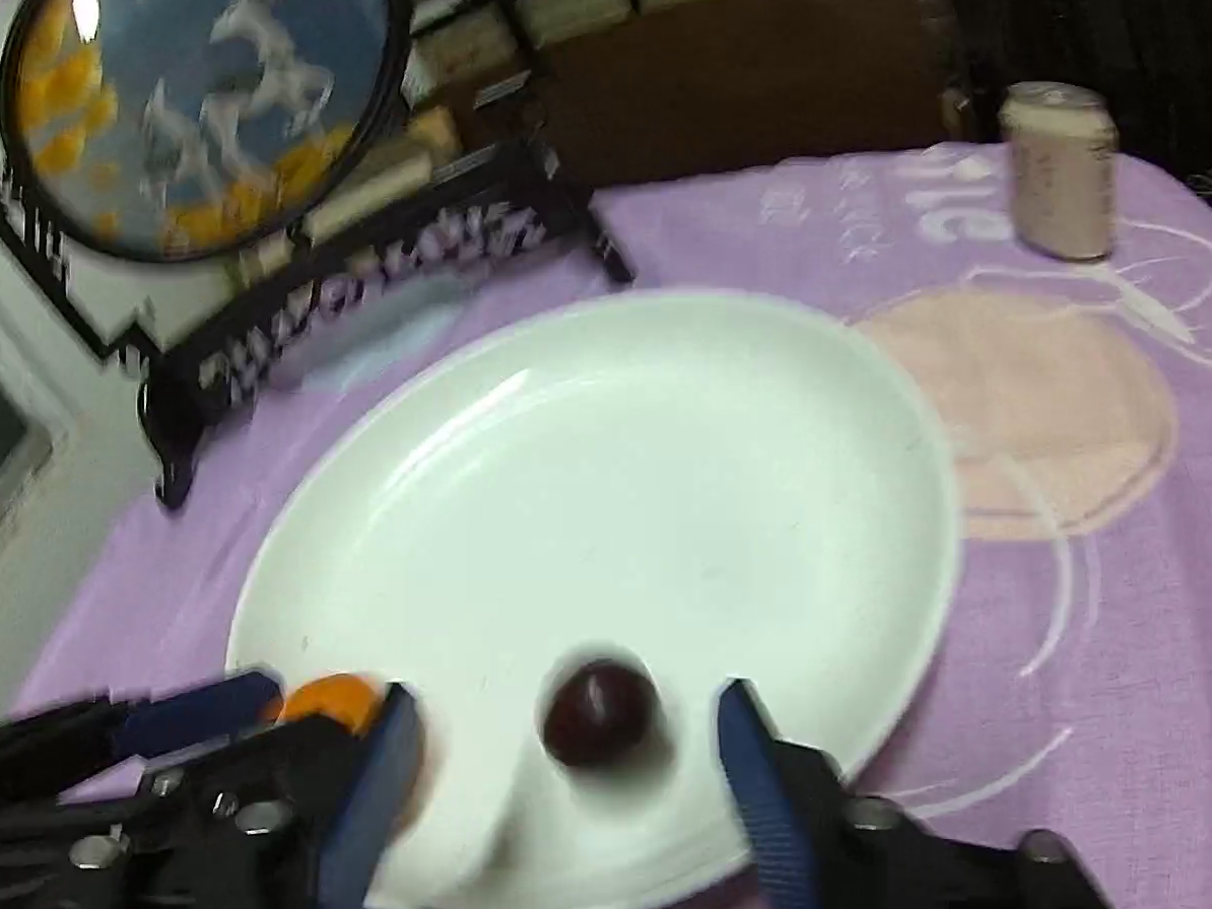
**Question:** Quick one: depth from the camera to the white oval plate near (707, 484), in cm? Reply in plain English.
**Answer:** The white oval plate near (707, 484) lies at roughly 21.8 centimeters from the camera.

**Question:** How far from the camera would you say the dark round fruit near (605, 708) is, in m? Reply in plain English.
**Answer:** Looking through the camera, the dark round fruit near (605, 708) is about 0.140 meters away.

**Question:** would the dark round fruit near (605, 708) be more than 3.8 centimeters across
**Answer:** Nope.

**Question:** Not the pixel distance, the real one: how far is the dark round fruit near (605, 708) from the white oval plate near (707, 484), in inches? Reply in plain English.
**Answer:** The dark round fruit near (605, 708) and the white oval plate near (707, 484) sit about 4.2 inches from each other.

